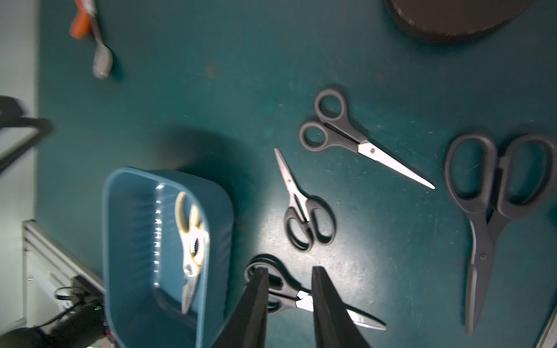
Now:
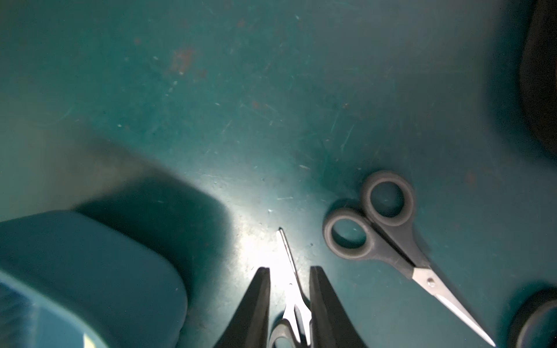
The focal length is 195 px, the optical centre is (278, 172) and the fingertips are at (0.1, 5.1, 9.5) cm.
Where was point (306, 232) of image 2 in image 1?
[291, 144]
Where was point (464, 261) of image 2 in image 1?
[394, 131]
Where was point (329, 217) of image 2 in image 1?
[300, 128]
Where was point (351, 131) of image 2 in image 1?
[301, 74]
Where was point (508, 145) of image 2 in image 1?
[399, 46]
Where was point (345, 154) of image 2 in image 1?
[302, 89]
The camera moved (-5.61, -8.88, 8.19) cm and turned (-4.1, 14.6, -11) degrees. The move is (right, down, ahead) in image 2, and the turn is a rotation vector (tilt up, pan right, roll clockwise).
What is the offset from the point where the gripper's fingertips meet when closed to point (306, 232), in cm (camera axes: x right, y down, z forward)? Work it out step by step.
In image 1: (291, 144)
Lens distortion: small, but non-square pixels can throw off triangulation
Depth by eye ≈ 14.1 cm
Right of the camera ≈ 2.0 cm
Down from the camera ≈ 4.0 cm
Offset = (right, down, depth) - fingertips = (2.0, 4.0, 14.1) - (0.1, 5.1, 9.5) = (1.9, -1.1, 4.6) cm
If I closed now, would that point be between the fingertips? no
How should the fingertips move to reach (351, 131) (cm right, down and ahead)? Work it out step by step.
In image 1: (301, 74)
Lens distortion: small
With the camera's turn undone = (301, 74) rotated by (4.1, -14.6, 11) degrees = (272, 59)
Shift in x = 272 - 351 = -79 px
Pixels from centre = 272 - 278 = -6 px
Depth = (focal length * move right - pixels from centre * move ahead) / shift = (195 * (-5.61) - (-6) * 8.19) / (-79) = (-1093.95 - (-49.14)) / (-79) = -1044.81 / (-79) = 13.2 cm
Right of the camera ≈ 4.9 cm
Down from the camera ≈ -2.6 cm
Offset = (right, down, depth) - fingertips = (4.9, -2.6, 13.2) - (0.1, 5.1, 9.5) = (4.8, -7.7, 3.7) cm
If I closed now, would that point be between the fingertips? no
